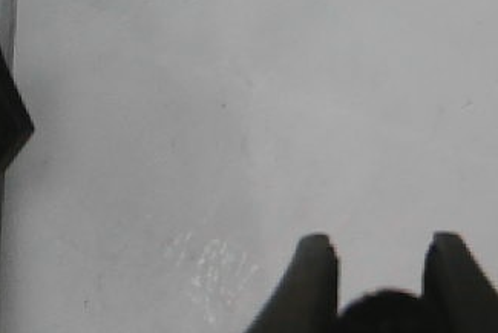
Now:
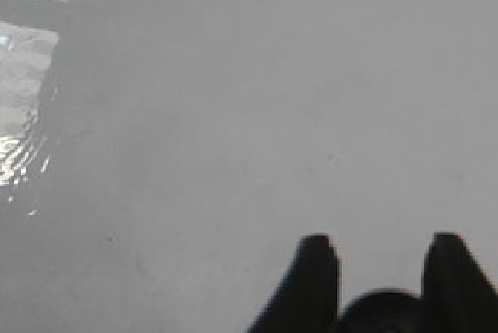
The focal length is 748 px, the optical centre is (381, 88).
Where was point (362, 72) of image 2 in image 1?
out of view
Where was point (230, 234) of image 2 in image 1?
[339, 147]
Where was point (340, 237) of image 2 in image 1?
[449, 197]
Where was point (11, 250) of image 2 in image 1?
[132, 79]
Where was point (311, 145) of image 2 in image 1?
[451, 80]
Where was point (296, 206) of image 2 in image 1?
[414, 144]
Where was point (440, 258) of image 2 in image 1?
on the gripper
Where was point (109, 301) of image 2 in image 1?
[205, 170]
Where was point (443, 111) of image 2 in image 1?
out of view
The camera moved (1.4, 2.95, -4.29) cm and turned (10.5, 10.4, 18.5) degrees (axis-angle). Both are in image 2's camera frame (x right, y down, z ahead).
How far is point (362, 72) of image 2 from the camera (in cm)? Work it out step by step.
Match in image 1: out of view, so can't triangulate
Depth by eye ≈ 41.7 cm
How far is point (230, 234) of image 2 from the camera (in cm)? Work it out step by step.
Match in image 1: (339, 147)
Lens distortion: small
With the camera's turn undone = (339, 147) rotated by (-10.5, -10.4, -18.5) degrees = (243, 324)
Disparity in y = 324 - 234 = 90 px
Pixels from centre = 324 - 88 = 236 px
Depth = (focal length * move down - pixels from centre * move ahead) / disparity = (748 * 2.95 - 236 * (-4.29)) / 90 = (2206.6 - (-1012.44)) / 90 = 3219.04 / 90 = 35.8 cm
